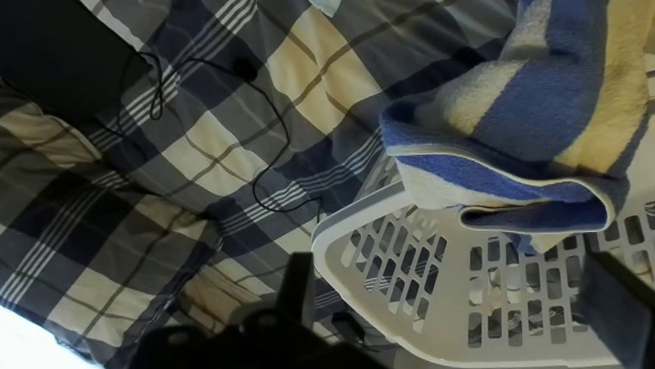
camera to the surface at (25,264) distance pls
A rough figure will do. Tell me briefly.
The surface at (25,264) has a depth from the camera of 95 centimetres.
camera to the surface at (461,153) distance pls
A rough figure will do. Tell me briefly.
The surface at (461,153) has a depth from the camera of 43 centimetres.
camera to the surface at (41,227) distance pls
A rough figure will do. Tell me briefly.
The surface at (41,227) has a depth from the camera of 94 centimetres.
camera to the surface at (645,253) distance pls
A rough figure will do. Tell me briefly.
The surface at (645,253) has a depth from the camera of 72 centimetres.
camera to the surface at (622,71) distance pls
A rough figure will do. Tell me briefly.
The surface at (622,71) has a depth from the camera of 39 centimetres.
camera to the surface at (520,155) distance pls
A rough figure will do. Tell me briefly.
The surface at (520,155) has a depth from the camera of 43 centimetres.
